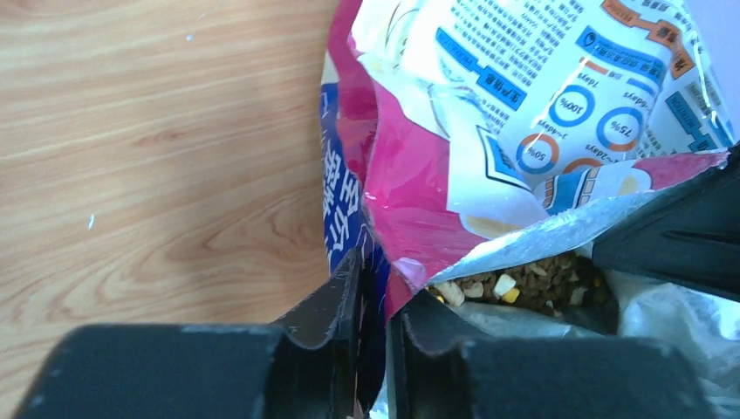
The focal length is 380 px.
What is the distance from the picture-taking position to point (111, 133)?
0.206 m

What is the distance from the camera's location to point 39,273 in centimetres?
18.2

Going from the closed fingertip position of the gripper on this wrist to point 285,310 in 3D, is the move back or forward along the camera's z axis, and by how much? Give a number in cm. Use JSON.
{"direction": "forward", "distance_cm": 8.2}

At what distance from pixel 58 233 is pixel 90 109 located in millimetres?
69

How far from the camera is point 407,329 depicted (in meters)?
0.078

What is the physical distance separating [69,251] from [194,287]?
6.2cm

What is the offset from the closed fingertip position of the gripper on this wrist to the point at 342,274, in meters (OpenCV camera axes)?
(-0.009, 0.001, -0.033)

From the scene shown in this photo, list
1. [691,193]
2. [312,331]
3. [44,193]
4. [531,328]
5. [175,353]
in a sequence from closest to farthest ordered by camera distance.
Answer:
[175,353] < [312,331] < [691,193] < [44,193] < [531,328]

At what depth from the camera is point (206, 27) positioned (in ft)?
0.793

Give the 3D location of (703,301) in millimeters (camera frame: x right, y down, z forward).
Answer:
(167, 45, 190)

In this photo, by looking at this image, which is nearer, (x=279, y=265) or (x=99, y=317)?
(x=99, y=317)

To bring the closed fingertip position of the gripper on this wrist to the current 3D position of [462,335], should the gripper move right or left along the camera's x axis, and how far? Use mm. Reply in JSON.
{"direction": "right", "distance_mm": 18}

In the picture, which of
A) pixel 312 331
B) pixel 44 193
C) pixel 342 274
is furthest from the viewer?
pixel 44 193

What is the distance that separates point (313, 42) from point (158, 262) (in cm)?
18.4

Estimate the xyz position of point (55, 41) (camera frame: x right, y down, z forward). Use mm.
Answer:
(-174, -93, 202)

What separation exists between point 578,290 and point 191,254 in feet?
0.823

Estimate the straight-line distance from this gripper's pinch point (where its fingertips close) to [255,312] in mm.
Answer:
111

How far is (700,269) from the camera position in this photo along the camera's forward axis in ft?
0.572

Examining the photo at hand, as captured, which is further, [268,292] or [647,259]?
[268,292]

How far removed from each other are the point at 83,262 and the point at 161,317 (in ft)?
0.155

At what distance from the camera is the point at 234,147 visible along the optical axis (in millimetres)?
236

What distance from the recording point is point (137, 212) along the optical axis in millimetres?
205

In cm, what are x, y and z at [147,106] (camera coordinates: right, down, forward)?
(-13.4, -6.2, 21.7)

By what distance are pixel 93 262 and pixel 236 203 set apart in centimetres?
7.7

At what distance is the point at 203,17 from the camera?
242 mm

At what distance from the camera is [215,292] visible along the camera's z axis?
0.708 ft

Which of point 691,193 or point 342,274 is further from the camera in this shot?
point 691,193
